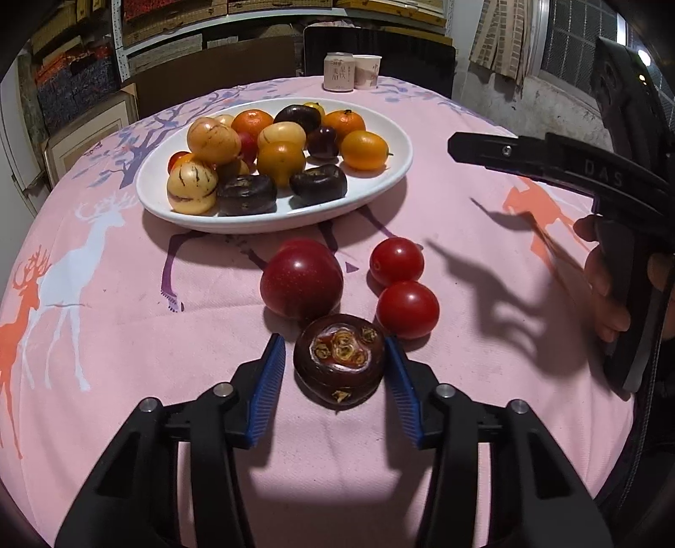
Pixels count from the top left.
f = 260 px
Prompt: ok so the spot at 306,175 and the spot at 410,119, which one is further away from the camera in this shot
Return JSON.
Response: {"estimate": "spot at 410,119"}

Prompt: Estimate how far from the lens the spot at 451,484 is. I need it in centimetres. Return JSON.
Response: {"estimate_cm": 4.1}

Prompt: What's the range from the camera to the spot at 287,154 in centimetres? Return JSON.
Response: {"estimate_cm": 17.3}

Prompt: What distance separates the spot at 189,186 from the camera in centimetres? Return JSON.
Response: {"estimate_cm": 14.6}

Prompt: what is distance between the spot at 410,119 and the spot at 451,484
I need it in centimetres. Return JSON.
Response: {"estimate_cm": 42.7}

